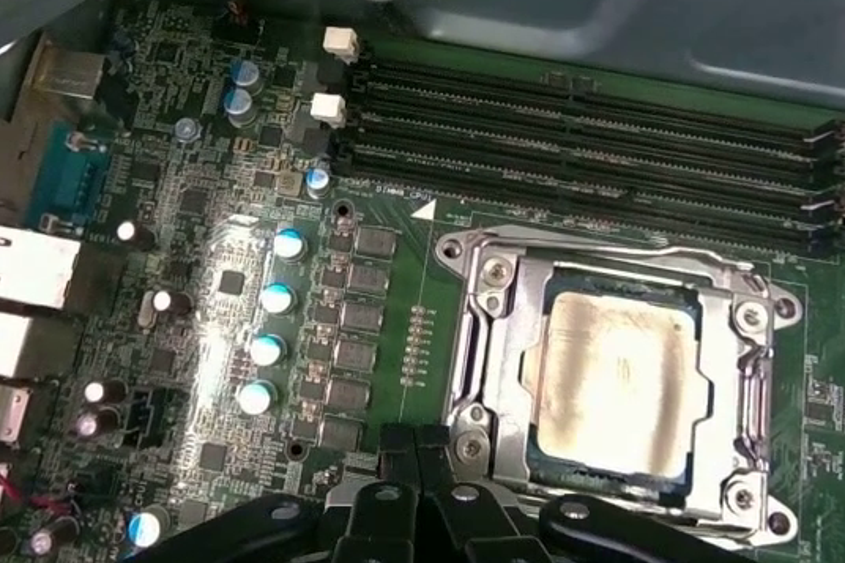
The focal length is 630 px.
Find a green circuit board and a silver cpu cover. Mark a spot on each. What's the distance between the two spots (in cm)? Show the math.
Green circuit board: at (215, 196), depth ≈ 18.0 cm
Silver cpu cover: at (612, 365), depth ≈ 16.2 cm
Offset across the image ≈ 11.6 cm
Depth offset = 18.0 - 16.2 = 1.8 cm
Total distance = √(offset across the image² + depth offset²) = √(11.6² + 1.8²) = 11.7 cm
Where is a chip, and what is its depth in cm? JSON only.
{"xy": [377, 242], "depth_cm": 17.0}
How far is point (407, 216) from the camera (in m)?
0.18
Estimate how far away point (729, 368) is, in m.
0.16
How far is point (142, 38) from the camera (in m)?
0.19
